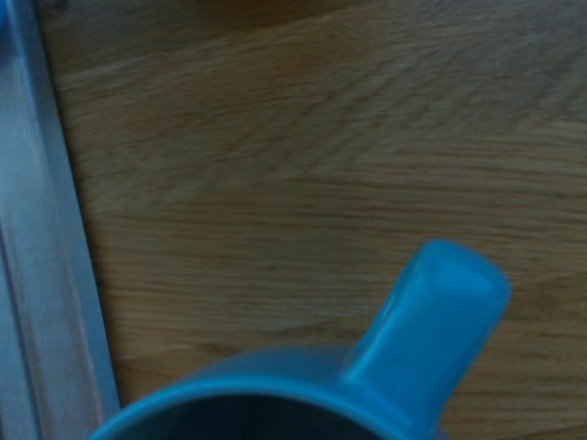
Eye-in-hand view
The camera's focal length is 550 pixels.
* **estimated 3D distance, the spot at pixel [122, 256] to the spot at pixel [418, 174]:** 0.11 m
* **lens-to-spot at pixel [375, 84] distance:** 0.19 m
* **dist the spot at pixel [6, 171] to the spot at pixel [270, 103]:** 0.09 m
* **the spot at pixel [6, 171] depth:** 0.19 m
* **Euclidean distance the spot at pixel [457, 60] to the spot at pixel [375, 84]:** 0.03 m
